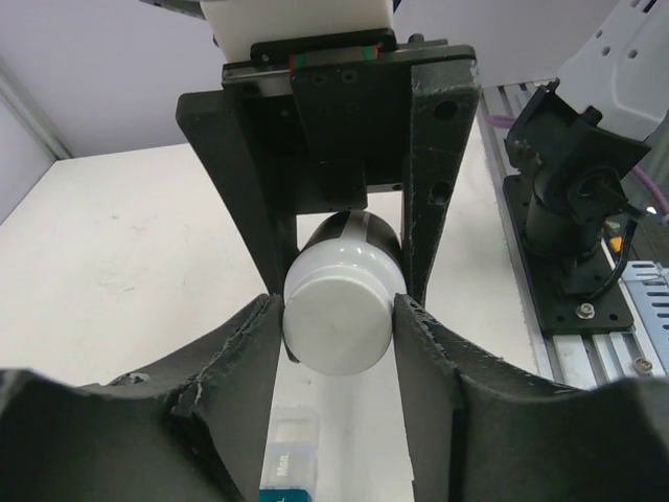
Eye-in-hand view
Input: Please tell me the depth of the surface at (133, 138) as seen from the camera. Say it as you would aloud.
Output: seventy-two centimetres
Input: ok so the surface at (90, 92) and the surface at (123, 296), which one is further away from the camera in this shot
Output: the surface at (90, 92)
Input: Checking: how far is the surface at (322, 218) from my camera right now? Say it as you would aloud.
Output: forty-eight centimetres
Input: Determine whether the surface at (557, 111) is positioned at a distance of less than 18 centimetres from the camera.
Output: no
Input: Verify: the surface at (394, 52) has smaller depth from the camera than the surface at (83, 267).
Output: yes
